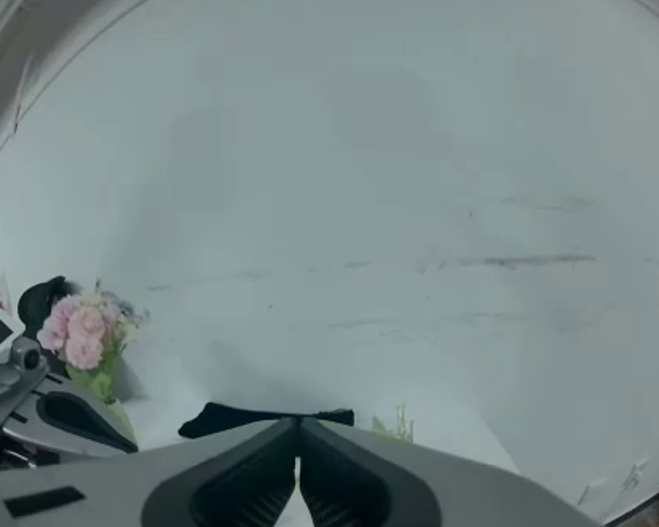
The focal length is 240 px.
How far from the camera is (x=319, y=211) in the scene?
432 mm

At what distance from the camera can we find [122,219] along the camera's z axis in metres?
0.479

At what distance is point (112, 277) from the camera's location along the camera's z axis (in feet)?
1.588

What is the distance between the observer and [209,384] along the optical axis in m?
0.455

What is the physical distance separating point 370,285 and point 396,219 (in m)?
0.121

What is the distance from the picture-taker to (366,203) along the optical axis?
424 mm

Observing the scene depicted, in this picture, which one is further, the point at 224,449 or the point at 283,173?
the point at 283,173

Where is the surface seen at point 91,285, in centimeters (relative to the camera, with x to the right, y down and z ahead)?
(-66.5, 3.3, 49.4)

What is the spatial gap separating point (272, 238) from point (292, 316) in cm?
15.1

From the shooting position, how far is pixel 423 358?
411mm

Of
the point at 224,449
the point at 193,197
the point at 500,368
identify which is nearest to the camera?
the point at 224,449

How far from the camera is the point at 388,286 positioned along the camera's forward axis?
1.375 feet

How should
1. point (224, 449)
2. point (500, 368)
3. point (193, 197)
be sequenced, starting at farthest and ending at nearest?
1. point (193, 197)
2. point (500, 368)
3. point (224, 449)

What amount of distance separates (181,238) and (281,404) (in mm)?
415

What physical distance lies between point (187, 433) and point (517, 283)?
0.691 m

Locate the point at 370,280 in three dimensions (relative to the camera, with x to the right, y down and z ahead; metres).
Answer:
(0.073, 0.028, 0.423)

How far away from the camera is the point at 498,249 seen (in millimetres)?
399

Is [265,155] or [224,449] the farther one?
[265,155]

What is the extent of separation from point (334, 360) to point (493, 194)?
42.3cm

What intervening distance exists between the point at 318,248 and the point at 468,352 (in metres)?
0.337

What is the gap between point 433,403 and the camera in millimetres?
407

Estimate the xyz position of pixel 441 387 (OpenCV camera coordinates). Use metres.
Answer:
(0.220, 0.228, 0.406)

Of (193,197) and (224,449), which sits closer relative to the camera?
(224,449)
